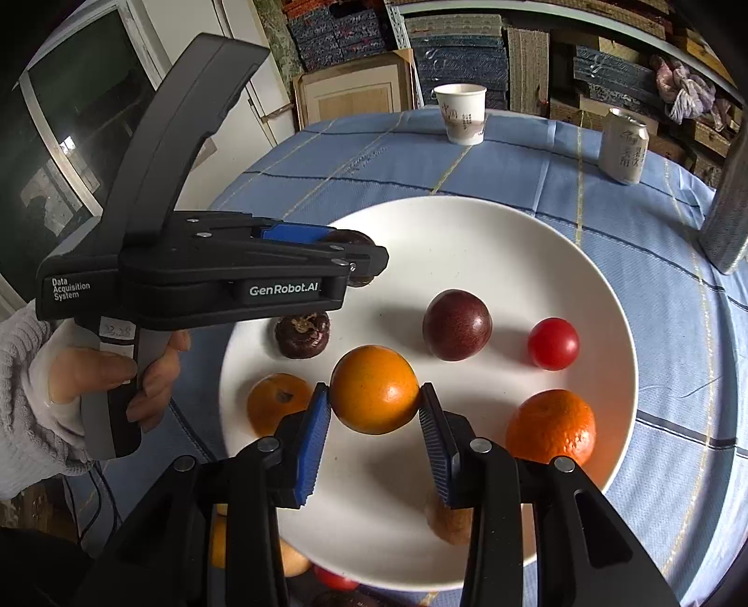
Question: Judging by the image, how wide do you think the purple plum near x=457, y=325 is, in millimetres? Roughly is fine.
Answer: Approximately 39 mm.

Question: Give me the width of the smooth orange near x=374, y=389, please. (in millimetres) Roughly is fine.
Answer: Approximately 35 mm.

